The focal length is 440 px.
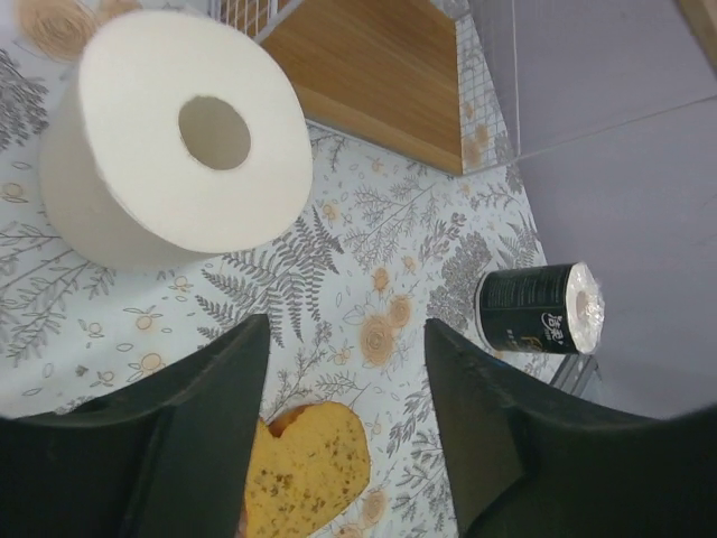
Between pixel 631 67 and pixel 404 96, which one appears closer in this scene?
pixel 404 96

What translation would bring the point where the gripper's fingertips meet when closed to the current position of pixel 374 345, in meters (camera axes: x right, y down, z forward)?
(0.024, 0.047, 0.242)

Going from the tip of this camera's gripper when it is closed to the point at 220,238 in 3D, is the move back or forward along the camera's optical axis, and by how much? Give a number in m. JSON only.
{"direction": "forward", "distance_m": 0.043}

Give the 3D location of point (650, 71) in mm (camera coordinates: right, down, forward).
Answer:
(356, -239, 513)

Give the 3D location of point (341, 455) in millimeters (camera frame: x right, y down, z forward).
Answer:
(-6, 135, 324)

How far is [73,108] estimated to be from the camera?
16.3 cm

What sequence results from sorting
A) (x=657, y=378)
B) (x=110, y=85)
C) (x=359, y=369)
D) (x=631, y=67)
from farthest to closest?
(x=657, y=378) > (x=631, y=67) > (x=359, y=369) > (x=110, y=85)

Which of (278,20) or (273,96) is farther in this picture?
(278,20)

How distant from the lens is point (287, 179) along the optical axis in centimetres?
22.1

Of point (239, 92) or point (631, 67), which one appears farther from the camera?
point (631, 67)

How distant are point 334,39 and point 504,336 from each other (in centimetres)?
34.7

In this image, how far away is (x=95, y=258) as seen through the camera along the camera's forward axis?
236 millimetres

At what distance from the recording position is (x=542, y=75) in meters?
0.587

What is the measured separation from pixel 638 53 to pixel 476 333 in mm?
383

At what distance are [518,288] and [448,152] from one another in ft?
0.541

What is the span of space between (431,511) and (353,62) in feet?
1.403

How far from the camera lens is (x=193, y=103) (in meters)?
0.194

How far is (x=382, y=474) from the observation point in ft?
1.257

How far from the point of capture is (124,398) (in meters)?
0.077

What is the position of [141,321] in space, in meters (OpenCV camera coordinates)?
(-0.124, 0.029, 0.262)

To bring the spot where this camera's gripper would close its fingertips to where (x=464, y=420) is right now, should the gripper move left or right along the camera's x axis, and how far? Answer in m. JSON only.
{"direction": "right", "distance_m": 0.027}

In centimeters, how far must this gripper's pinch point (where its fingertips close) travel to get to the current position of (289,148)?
11.4

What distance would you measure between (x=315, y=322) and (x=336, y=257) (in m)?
0.059

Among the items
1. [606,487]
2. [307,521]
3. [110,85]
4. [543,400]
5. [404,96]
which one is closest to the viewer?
[606,487]

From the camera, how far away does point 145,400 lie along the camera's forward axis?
0.076 meters

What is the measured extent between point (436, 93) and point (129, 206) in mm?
392

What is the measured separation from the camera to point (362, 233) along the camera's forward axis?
0.395 meters
